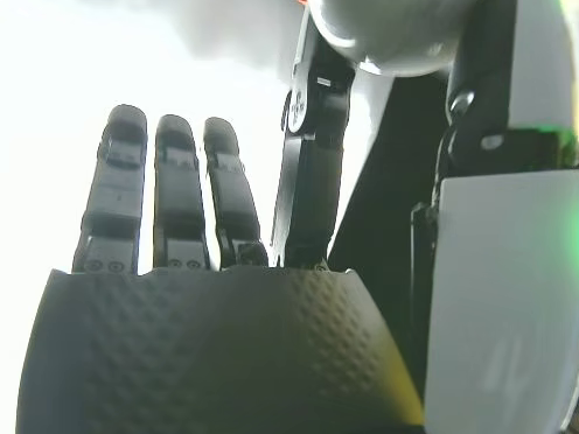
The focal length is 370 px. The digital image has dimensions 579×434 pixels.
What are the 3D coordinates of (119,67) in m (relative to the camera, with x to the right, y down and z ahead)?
(-0.148, -0.130, 0.337)

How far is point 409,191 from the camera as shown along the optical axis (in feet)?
2.616

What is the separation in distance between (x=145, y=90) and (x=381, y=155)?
57.3cm

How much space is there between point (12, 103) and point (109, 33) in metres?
0.095

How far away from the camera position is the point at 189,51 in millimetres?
379

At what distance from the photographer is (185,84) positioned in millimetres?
388

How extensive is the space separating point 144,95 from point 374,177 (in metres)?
0.575

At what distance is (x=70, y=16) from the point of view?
298mm

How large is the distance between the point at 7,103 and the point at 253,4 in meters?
0.256

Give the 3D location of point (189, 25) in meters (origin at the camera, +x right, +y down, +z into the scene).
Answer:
(-0.094, -0.182, 0.368)

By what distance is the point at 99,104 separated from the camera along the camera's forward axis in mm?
334

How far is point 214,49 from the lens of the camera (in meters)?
0.397

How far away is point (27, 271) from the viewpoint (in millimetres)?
334

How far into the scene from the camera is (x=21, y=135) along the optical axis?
0.303m

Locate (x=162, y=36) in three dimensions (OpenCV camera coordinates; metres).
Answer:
(-0.116, -0.165, 0.355)

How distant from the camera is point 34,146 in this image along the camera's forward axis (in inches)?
12.28
